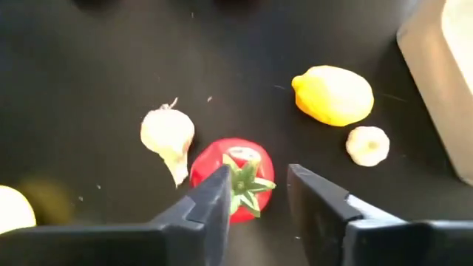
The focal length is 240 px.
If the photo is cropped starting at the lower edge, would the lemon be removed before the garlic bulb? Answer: no
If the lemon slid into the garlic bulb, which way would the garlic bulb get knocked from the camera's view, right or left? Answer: left
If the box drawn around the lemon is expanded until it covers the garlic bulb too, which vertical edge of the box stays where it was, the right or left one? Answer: right
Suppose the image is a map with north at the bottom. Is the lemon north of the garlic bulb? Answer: no
